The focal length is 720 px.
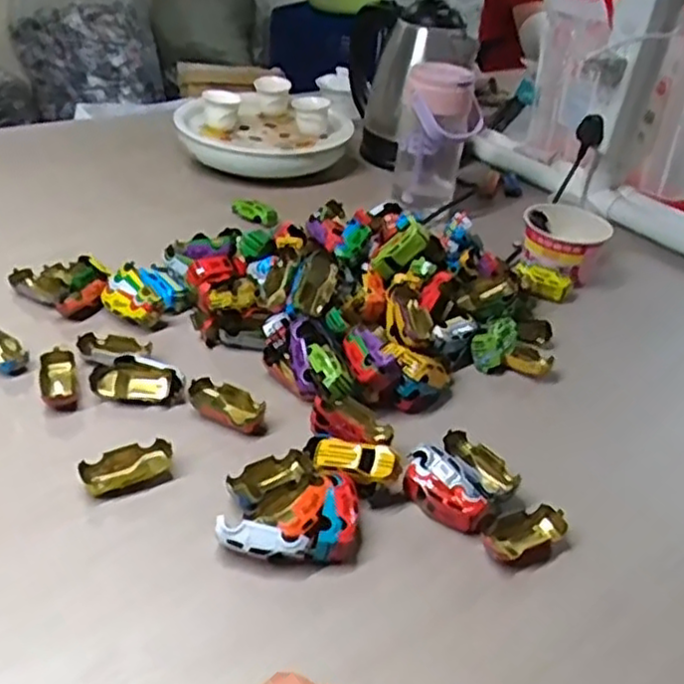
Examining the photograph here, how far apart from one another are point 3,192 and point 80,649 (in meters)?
0.604

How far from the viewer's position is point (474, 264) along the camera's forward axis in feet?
2.469

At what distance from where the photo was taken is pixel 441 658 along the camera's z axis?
444 mm

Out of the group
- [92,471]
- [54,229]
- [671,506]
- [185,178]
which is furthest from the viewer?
[185,178]

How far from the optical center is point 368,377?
58.4cm

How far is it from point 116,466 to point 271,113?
0.679 m

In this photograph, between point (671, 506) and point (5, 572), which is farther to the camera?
point (671, 506)

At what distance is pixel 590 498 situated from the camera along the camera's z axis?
682 mm

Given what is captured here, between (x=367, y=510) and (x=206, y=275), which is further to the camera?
(x=206, y=275)

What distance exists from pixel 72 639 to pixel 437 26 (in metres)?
0.868

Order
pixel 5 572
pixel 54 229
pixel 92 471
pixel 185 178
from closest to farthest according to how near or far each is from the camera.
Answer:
pixel 5 572, pixel 92 471, pixel 54 229, pixel 185 178

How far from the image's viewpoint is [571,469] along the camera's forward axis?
26.95 inches

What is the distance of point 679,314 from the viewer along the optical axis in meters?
0.770

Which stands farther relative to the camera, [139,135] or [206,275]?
[139,135]

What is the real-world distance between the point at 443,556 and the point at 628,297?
1.414ft

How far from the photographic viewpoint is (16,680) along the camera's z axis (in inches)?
15.52

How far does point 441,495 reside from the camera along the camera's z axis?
19.89 inches

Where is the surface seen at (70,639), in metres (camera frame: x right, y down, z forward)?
(-0.158, 0.173, 0.419)

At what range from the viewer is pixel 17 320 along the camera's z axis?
664 mm

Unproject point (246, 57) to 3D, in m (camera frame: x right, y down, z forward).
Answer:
(-0.319, -0.946, 2.387)

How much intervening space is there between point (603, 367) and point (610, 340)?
3.2 cm

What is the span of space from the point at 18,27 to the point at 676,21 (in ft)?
6.339

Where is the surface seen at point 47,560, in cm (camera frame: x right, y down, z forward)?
(-18.9, 14.0, 46.0)
